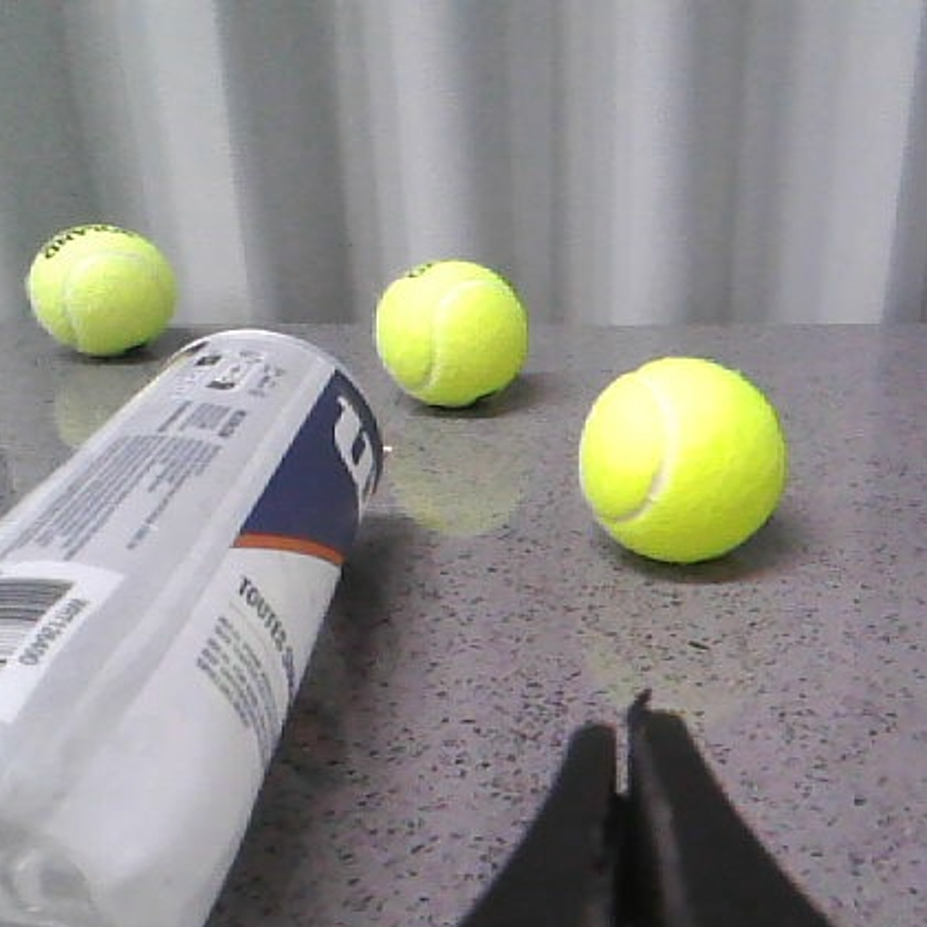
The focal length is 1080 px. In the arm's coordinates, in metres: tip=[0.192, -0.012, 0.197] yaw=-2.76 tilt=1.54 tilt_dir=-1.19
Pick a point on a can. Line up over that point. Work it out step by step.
Can: at (122, 663)
Where the gripper would land: below the picture
Offset right in the picture ≈ -0.086 m
Offset up in the picture ≈ 0.063 m
Picture right, in the arm's axes = (cos(yaw), sin(yaw)) = (cos(-2.76), sin(-2.76)) = (-0.928, -0.372)
Picture up, in the arm's axes = (-sin(yaw), cos(yaw)) = (0.372, -0.928)
Move = offset right * picture right + offset up * picture up = -0.086 * (-0.928, -0.372) + 0.063 * (0.372, -0.928) = (0.103, -0.026) m
Goal = tip + move = (0.192, -0.012) + (0.103, -0.026) = (0.295, -0.038) m
Length of the move = sqrt(0.103^2 + (-0.026)^2) = 0.106 m
Lined up before the move (within 0.02 m)? 0.106 >= 0.02, so no
